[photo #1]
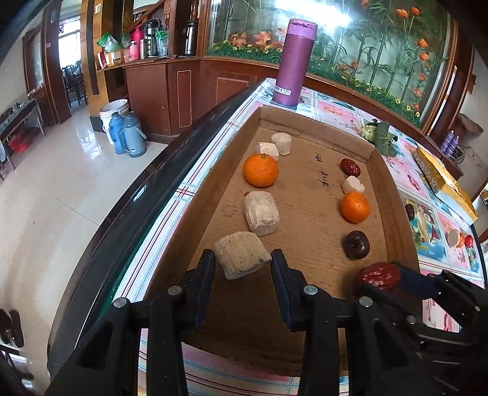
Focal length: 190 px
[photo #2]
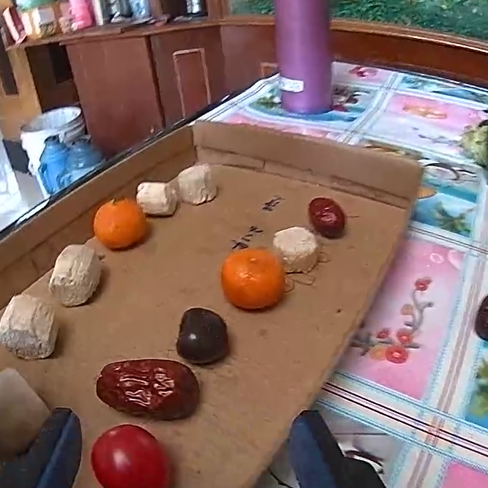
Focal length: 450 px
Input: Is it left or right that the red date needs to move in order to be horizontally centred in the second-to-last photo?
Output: left
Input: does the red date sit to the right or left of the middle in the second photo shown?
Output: left
